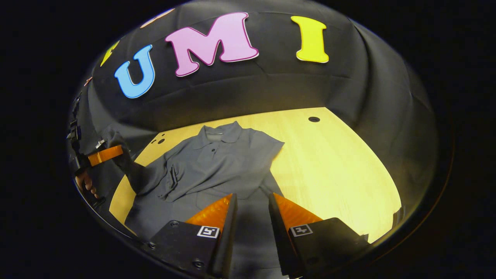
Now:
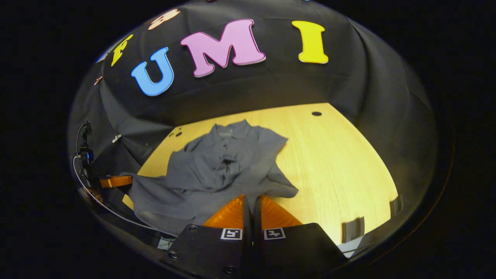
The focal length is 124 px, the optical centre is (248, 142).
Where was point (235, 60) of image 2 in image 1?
[222, 57]
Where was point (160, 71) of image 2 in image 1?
[141, 70]
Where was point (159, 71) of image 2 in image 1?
[140, 71]
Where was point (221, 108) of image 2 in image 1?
[207, 112]
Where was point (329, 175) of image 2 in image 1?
[333, 197]
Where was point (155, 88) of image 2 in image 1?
[135, 90]
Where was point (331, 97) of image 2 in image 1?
[329, 101]
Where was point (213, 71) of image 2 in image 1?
[197, 70]
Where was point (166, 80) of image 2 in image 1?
[146, 80]
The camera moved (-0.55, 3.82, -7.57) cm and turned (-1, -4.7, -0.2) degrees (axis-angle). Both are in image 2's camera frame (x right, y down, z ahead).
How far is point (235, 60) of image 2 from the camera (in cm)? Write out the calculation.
In image 1: (222, 57)
Lens distortion: too large to triangulate
Estimated depth ≈ 44.3 cm
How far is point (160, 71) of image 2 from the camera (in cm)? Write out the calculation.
In image 1: (141, 70)
Lens distortion: too large to triangulate
Estimated depth ≈ 42.5 cm
